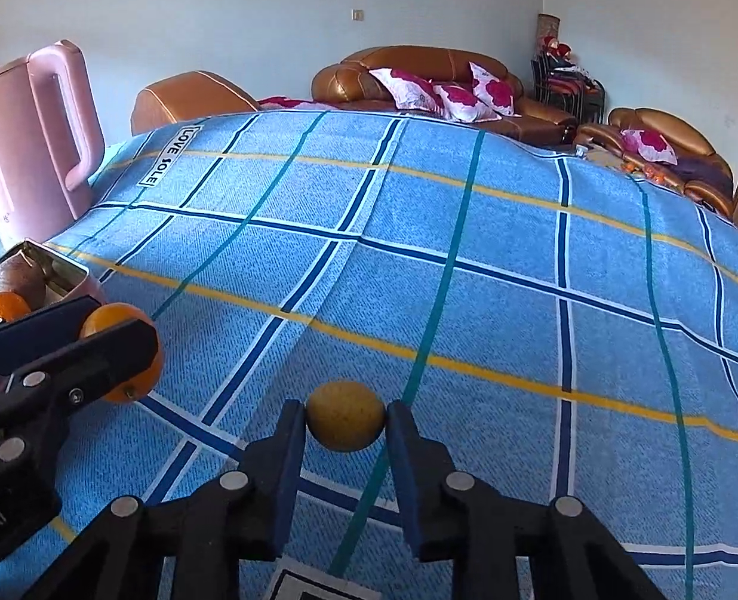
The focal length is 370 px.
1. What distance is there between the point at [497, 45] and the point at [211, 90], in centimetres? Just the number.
314
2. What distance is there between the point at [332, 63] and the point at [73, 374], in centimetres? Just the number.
270
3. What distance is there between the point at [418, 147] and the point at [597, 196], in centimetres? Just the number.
16
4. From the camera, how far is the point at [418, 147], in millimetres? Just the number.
289
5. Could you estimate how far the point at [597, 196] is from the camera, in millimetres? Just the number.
248
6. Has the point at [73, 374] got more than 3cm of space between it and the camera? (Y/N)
Y
